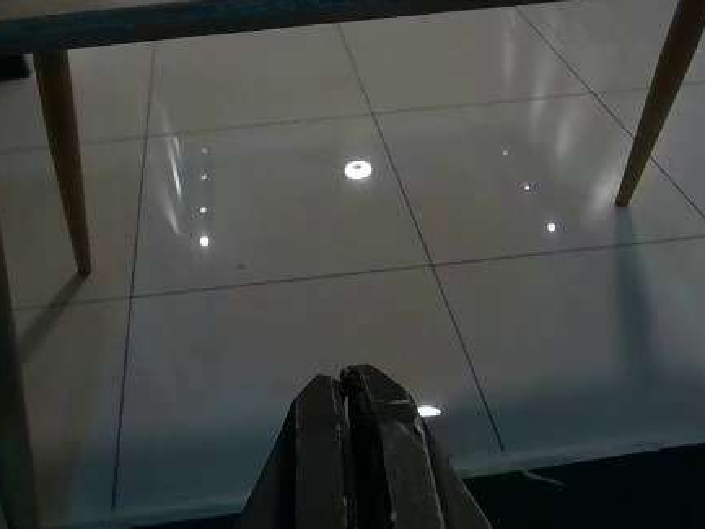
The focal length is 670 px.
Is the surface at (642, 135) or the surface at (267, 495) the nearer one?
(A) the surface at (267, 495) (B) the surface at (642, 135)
A
